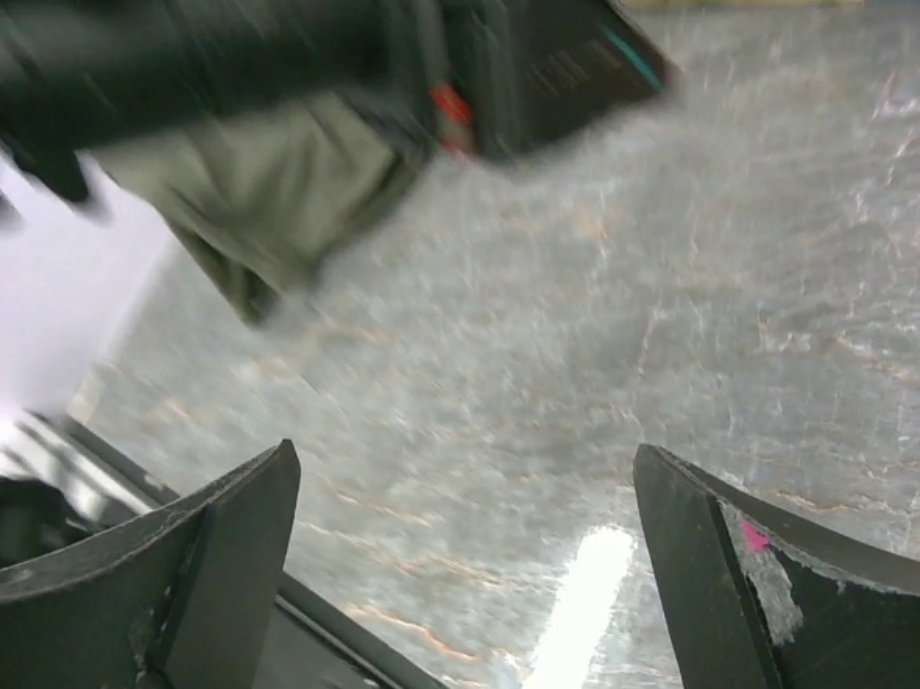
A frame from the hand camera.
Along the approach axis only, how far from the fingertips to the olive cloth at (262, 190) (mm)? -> Looks like 347 mm.
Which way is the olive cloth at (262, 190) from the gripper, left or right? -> The answer is left.
